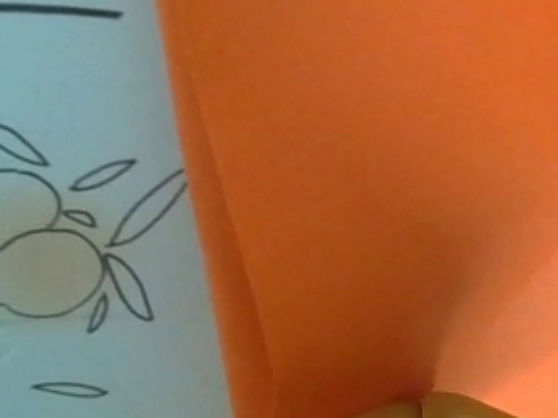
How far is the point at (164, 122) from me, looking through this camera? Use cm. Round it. It's about 7 cm away.
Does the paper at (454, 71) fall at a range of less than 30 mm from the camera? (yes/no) No
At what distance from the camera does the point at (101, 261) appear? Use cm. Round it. Close to 8 cm.
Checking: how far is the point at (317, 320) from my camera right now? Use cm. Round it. About 8 cm.
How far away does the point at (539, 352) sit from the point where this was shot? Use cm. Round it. The camera is 10 cm from the point at (539, 352).
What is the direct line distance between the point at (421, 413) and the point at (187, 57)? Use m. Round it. 0.05 m
